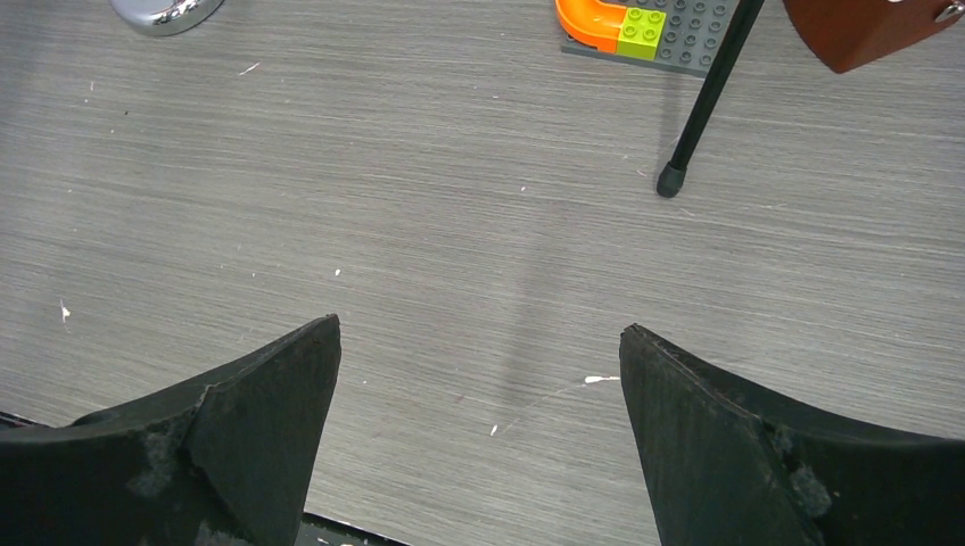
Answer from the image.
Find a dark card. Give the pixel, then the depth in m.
No dark card in view.
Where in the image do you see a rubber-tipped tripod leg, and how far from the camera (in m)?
(669, 182), 0.376 m
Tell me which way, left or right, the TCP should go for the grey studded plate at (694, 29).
Right.
